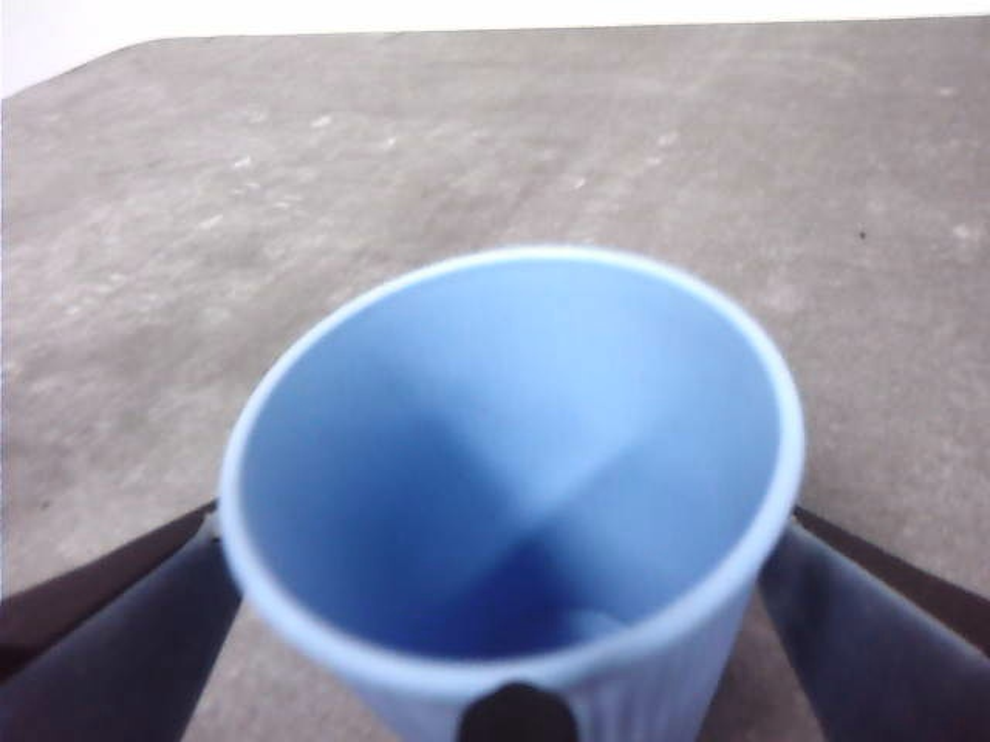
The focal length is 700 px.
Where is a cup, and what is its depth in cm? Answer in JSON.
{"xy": [511, 466], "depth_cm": 15.1}
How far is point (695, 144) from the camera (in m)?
0.39
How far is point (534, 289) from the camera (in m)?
0.13
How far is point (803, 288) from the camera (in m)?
0.28
